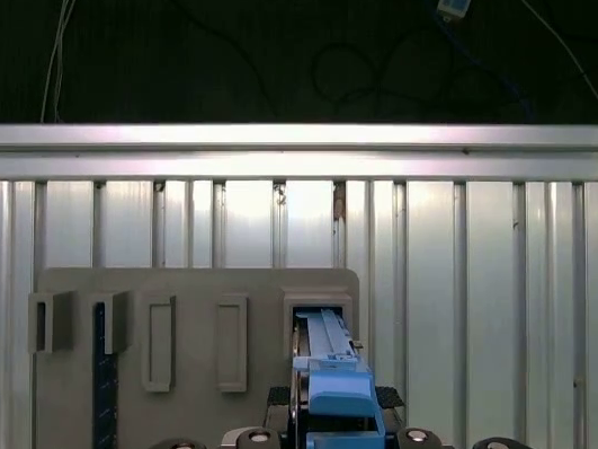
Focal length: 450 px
Q1. How far would I have to move to get from the point at (478, 410) to the point at (52, 120) in a straight line?
(A) 46.8 inches
(B) 102.3 inches
(C) 223.6 inches
A1. A

Q2. What depth does the camera see the point at (478, 410) at?
(A) 21.1 inches
(B) 11.4 inches
A2. B

Q3. I need to know: is the blue carrier at (333, 403) nearer the camera than the point at (47, 260) is?
(A) Yes
(B) No
A3. A

Q4. Please compute the straight-line distance between the point at (545, 237) and the blue carrier at (333, 403).
(A) 9.3 inches
(B) 3.2 inches
(C) 5.5 inches
(D) 15.8 inches
A4. A

Q5. what's the real distance the point at (82, 345) to the point at (508, 260)
(A) 68.9 inches
(B) 11.1 inches
(C) 37.5 inches
(D) 20.4 inches
A5. B

Q6. Checking: how far is the point at (294, 38) from the point at (47, 260)?
(A) 20.1 inches
(B) 39.0 inches
(C) 10.4 inches
A6. B

